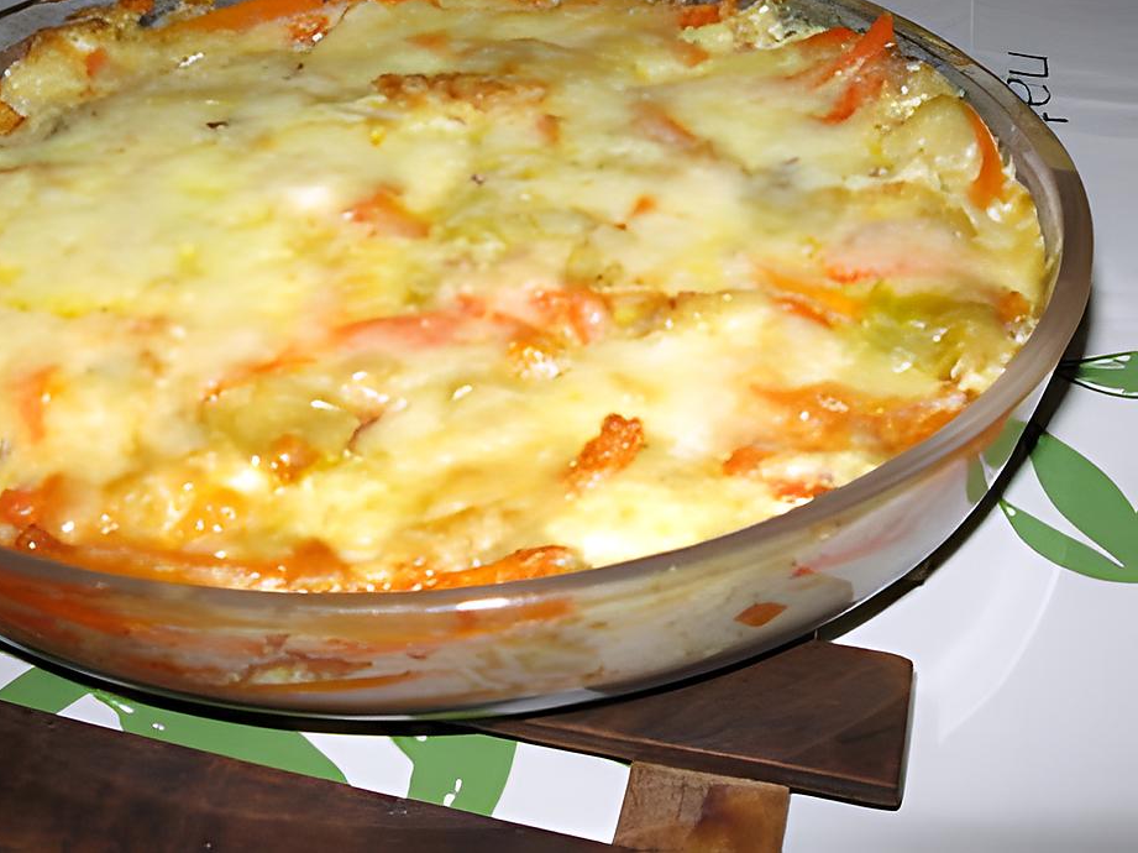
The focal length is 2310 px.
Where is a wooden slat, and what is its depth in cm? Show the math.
Position in the image: (760, 725)
Edge pixels: (484, 727), (908, 721)
Apparent span = sqrt((908 - 484)**2 + (727 - 721)**2) = 424 px
True span ~ 8.5 cm
Distance = focal length * true span / apparent span = 2310 * 8.5 / 424 = 46.3 cm
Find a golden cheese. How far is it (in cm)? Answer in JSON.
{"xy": [402, 283], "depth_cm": 48.5}
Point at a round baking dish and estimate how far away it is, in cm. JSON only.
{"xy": [417, 627], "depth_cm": 41.0}
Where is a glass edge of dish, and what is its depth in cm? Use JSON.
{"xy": [612, 572], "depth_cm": 40.9}
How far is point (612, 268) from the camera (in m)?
0.485
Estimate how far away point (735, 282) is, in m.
0.481
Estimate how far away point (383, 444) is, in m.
0.454
